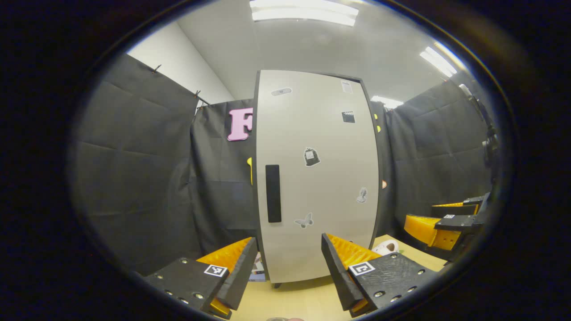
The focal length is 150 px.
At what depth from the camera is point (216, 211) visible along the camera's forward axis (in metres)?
0.465

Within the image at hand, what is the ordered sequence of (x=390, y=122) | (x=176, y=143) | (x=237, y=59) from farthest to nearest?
(x=237, y=59) → (x=390, y=122) → (x=176, y=143)

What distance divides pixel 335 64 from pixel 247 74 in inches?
34.38

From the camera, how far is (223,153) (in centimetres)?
53.5

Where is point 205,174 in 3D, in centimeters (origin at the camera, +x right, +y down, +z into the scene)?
(-30.8, 5.1, 49.4)

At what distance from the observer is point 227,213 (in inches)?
18.45

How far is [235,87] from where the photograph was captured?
53.28 inches

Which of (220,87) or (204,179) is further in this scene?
(220,87)

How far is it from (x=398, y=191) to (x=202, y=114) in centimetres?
108.0

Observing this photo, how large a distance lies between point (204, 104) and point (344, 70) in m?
1.283

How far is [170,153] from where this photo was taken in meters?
0.413

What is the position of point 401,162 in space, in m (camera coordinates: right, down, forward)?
(0.608, -0.006, 0.560)

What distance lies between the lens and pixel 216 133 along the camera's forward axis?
558 mm

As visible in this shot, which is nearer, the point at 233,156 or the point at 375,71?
the point at 233,156

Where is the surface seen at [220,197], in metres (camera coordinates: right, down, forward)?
(-0.242, 0.147, 0.479)

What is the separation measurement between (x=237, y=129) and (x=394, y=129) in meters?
0.825

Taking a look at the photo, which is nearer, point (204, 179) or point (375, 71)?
point (204, 179)

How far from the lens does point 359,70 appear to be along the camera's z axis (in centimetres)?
97.5

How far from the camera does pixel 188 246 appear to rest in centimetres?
36.5

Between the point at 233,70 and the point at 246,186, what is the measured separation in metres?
1.310

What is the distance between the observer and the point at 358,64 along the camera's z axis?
899 mm

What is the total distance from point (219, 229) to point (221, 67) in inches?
57.89

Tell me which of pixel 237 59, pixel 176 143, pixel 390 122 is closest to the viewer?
pixel 176 143
